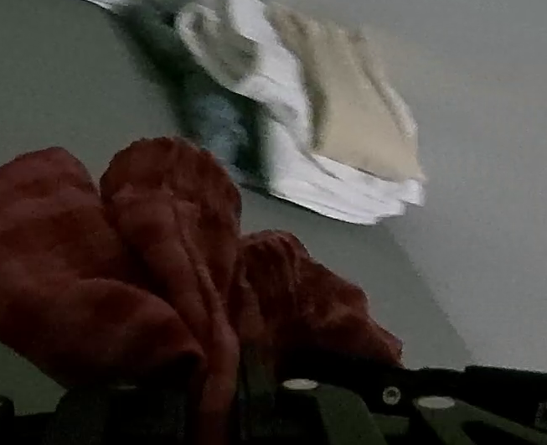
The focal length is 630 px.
Input: I want to know how far pixel 417,265 is from the camera. (in centimeters) Tell me briefly.
Output: The estimated depth of pixel 417,265 from the camera is 89 cm.
Input: In this picture, how far from the camera is pixel 334,426 (centimeters)? Tell me briefly.
Output: The distance between the lens and pixel 334,426 is 9 cm.
Input: how much further back is pixel 463,345 compared to pixel 189,21
(in centimeters) Tell me briefly.
Output: The range offset of pixel 463,345 beyond pixel 189,21 is 16 cm.
Input: Which one is deeper in the image, pixel 224,26 or pixel 525,201? Tell me briefly.
Output: Comparing pixel 224,26 and pixel 525,201, the more distant object is pixel 525,201.
Input: Where along the depth axis is pixel 224,147, counting from the camera (centimeters)? Tell me briefly.
Output: The camera is separated from pixel 224,147 by 66 cm.
